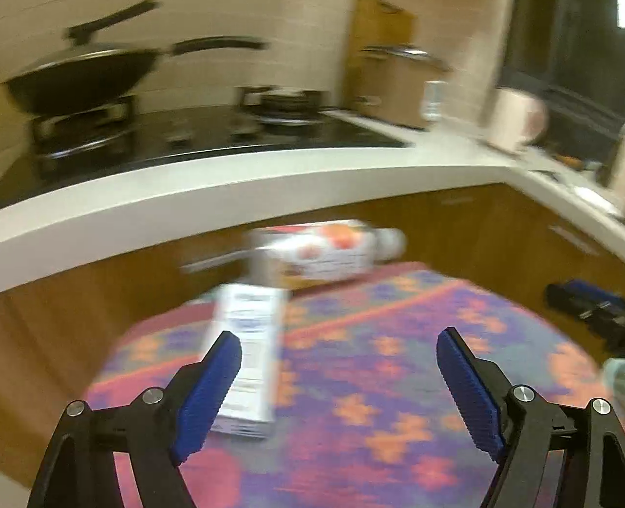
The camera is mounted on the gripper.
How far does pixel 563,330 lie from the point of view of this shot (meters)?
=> roughly 0.625 meters
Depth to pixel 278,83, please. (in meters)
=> roughly 0.811 meters
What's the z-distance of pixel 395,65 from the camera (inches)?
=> roughly 26.8 inches
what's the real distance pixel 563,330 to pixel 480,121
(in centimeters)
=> roughly 100.5 centimeters
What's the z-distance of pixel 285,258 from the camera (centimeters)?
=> roughly 29.4 centimeters
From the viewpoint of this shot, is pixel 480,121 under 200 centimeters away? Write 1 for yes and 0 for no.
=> 1
